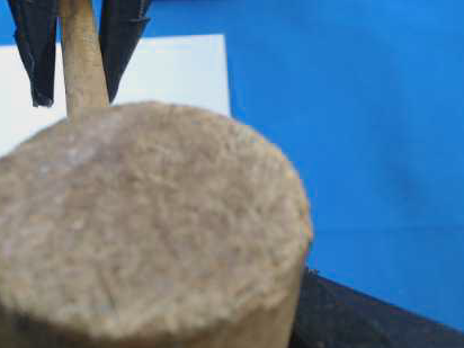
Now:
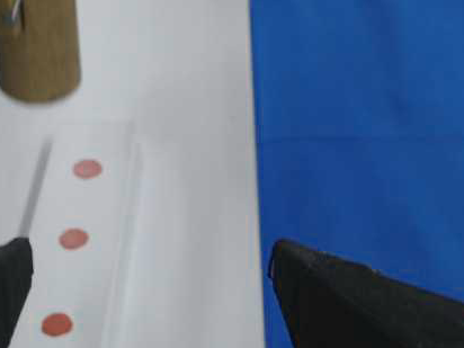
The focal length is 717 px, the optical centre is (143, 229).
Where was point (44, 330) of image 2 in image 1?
out of view
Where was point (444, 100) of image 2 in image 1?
out of view
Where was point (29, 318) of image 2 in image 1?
out of view
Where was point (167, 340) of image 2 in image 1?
out of view
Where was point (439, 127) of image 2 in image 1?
out of view
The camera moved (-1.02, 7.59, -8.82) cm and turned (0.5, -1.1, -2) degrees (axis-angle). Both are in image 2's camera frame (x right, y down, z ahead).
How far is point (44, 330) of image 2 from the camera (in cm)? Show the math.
Match in image 1: out of view, so can't triangulate
Depth ≈ 38.5 cm
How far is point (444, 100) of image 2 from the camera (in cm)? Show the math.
Match in image 1: out of view, so can't triangulate
Depth ≈ 52.6 cm
